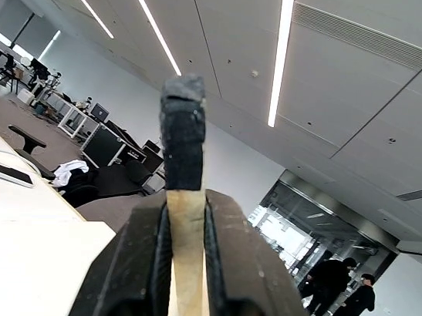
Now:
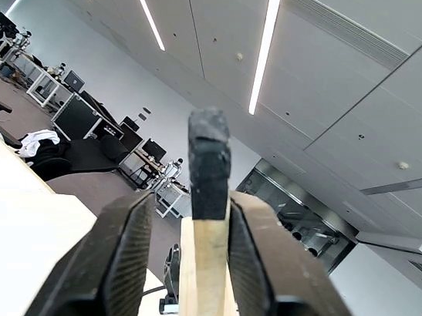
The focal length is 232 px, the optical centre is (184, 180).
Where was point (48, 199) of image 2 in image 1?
[80, 227]
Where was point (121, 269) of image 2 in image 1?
on the gripper
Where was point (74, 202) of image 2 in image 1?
[103, 228]
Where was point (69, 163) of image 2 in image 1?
[97, 189]
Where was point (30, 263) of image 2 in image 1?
[66, 291]
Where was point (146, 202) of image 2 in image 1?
moved
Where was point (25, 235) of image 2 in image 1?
[60, 264]
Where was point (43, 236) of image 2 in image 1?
[76, 263]
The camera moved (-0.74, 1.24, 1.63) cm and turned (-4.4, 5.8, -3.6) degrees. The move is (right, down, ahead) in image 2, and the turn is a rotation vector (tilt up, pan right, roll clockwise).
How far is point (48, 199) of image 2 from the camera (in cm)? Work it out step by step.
Match in image 1: (80, 227)
Lens distortion: small
Corrected for the turn = (80, 227) rotated by (4.4, -5.8, 3.6) degrees = (49, 203)
Parallax in y = 203 - 199 = 4 px, too small to triangulate
Estimated depth ≈ 63.5 cm
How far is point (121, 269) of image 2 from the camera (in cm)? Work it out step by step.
Match in image 1: it moves with the camera, so can't triangulate
Estimated depth ≈ 6.2 cm
